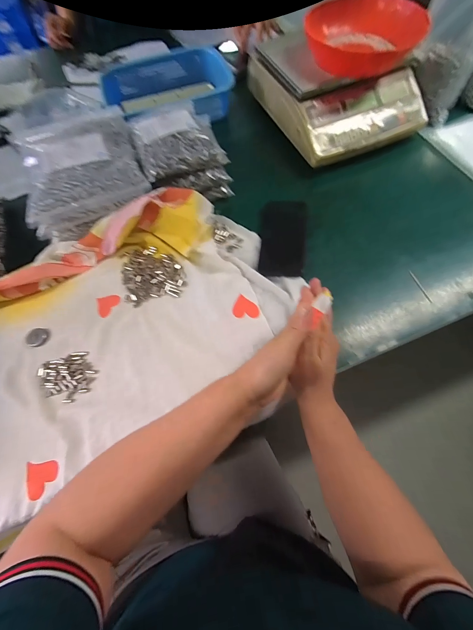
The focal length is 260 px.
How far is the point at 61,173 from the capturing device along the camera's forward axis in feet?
1.320

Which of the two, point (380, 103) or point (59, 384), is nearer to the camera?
point (59, 384)

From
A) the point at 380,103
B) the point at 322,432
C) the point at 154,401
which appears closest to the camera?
the point at 322,432

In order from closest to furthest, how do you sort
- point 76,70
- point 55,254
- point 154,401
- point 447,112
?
1. point 154,401
2. point 55,254
3. point 447,112
4. point 76,70

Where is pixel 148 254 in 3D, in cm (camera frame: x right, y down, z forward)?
(-15.9, -11.0, 47.4)

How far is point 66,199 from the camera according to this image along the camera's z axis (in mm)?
404

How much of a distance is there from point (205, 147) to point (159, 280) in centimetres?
24.2

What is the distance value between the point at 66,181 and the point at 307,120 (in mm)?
439

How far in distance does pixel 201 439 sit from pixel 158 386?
0.156 m

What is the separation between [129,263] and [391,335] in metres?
0.444

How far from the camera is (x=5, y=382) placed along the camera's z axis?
15.09 inches

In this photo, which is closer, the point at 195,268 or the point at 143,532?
the point at 143,532

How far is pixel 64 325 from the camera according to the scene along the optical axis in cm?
42.5

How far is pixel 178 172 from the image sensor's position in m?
0.448

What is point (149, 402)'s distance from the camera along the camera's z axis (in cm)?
36.6

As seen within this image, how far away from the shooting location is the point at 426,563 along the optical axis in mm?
253

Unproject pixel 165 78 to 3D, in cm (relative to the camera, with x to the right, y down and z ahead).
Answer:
(-18.8, -62.4, 68.8)

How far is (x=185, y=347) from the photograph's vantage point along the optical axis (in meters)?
0.394

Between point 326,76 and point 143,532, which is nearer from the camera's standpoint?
point 143,532

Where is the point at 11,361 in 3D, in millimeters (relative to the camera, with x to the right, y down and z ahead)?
(-342, 71, 397)

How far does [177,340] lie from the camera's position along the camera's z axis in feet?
1.306

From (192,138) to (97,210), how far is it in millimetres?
204

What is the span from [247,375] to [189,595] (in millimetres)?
229
